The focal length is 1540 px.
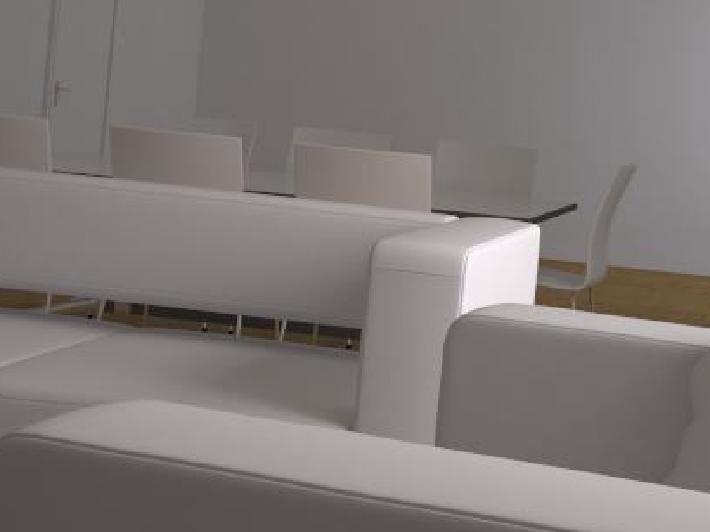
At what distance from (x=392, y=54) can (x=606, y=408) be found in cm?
989

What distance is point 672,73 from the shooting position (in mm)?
11093

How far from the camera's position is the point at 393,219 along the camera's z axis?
3.44 metres

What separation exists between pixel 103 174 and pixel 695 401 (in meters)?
4.34

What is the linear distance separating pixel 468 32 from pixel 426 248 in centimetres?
893

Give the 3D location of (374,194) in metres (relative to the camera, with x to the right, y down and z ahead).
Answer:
(0.07, -0.24, 5.16)

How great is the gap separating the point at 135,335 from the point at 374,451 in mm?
2446

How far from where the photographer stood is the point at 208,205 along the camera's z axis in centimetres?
355

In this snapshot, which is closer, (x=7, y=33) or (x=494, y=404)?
(x=494, y=404)

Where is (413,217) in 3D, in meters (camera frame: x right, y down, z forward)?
(0.13, -0.11, 3.43)

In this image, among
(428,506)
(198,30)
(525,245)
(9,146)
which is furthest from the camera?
(198,30)

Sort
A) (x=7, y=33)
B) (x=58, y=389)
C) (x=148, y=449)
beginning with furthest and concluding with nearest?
1. (x=7, y=33)
2. (x=58, y=389)
3. (x=148, y=449)

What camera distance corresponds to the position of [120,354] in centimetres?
331

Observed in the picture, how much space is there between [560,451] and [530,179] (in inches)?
200

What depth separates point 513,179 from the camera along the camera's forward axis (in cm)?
703

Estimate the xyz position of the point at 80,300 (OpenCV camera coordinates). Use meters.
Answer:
(-1.10, 0.13, 6.49)

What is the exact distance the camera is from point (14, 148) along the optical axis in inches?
217

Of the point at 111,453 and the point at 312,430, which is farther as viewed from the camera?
the point at 312,430

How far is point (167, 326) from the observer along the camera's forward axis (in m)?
7.07

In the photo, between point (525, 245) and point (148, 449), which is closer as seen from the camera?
point (148, 449)

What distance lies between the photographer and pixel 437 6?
11.6 metres

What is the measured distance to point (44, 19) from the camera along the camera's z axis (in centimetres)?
969

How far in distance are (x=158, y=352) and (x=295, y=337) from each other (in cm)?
368
